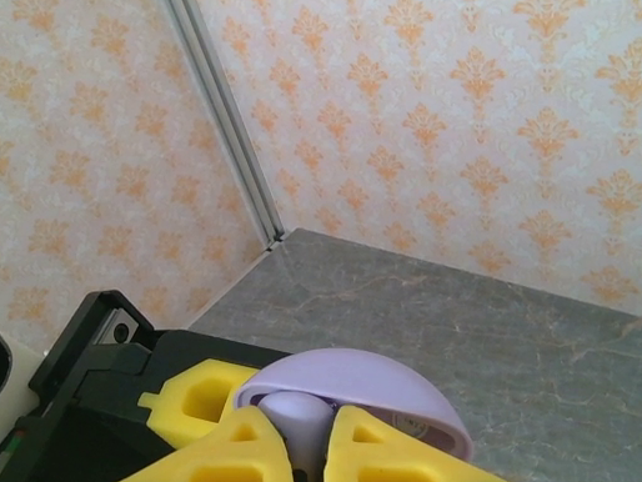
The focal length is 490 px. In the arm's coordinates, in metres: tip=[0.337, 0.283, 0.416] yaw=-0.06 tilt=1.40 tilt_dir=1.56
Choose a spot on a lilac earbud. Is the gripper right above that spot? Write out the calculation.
Lilac earbud: pixel (301, 417)
Going straight down, the gripper lands at: (315, 437)
Offset right in the picture ≈ 0.000 m
Offset up in the picture ≈ -0.001 m
Picture right, in the arm's axes = (cos(yaw), sin(yaw)) = (cos(-0.06), sin(-0.06)) = (0.998, -0.060)
Picture up, in the arm's axes = (-sin(yaw), cos(yaw)) = (0.060, 0.998)
Move = offset right · picture right + offset up · picture up = 0.000 · (0.998, -0.060) + (-0.001) · (0.060, 0.998) = (0.000, -0.001) m
New position = tip + move = (0.337, 0.283) + (0.000, -0.001) = (0.337, 0.282) m
Distance to move = √(0.000² + (-0.001)²) = 0.001 m
Lined up (within 0.02 m)? 0.001 < 0.02, so yes
